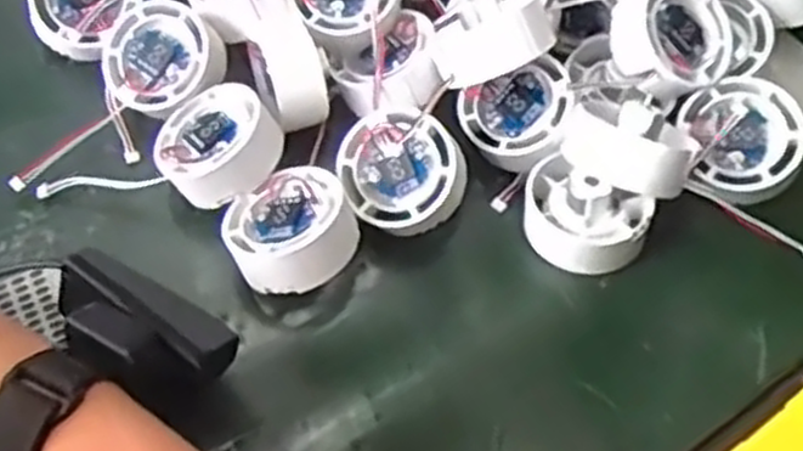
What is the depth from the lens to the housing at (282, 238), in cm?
38.6
